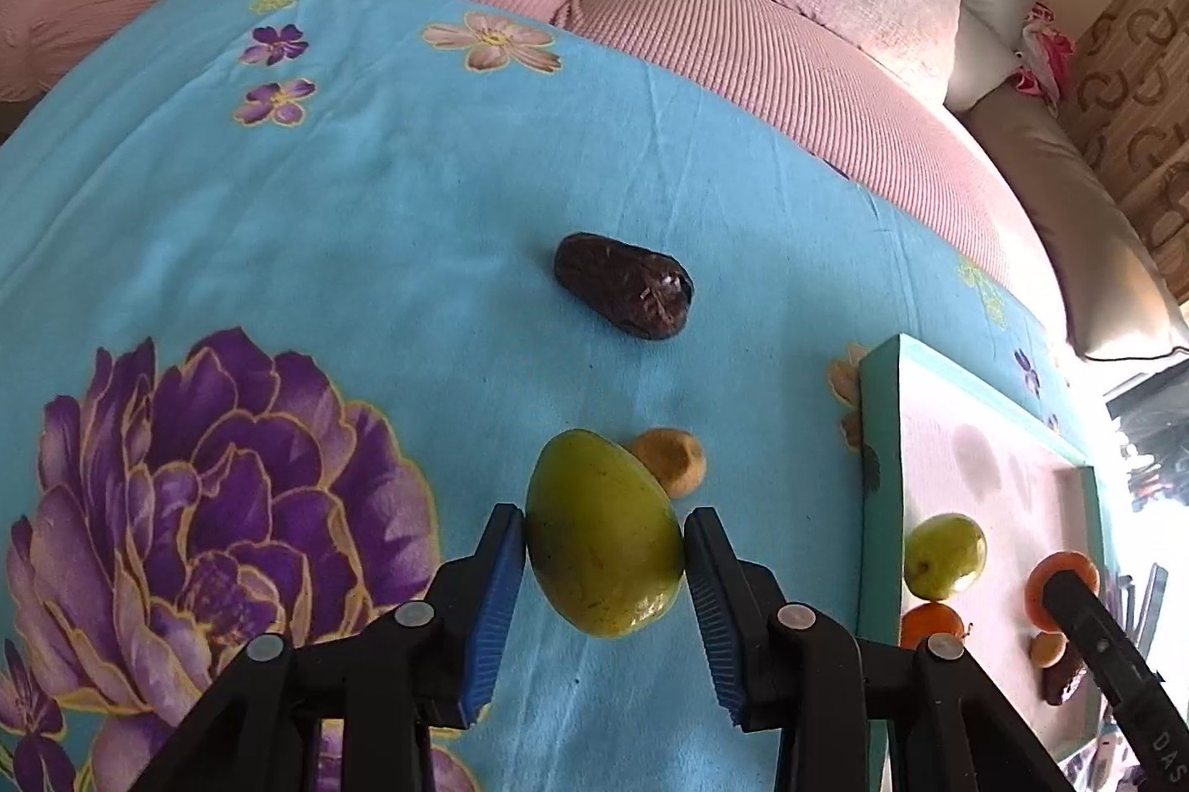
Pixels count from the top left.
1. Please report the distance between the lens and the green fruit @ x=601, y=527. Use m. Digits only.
0.110
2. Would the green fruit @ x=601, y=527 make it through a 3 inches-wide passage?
Yes.
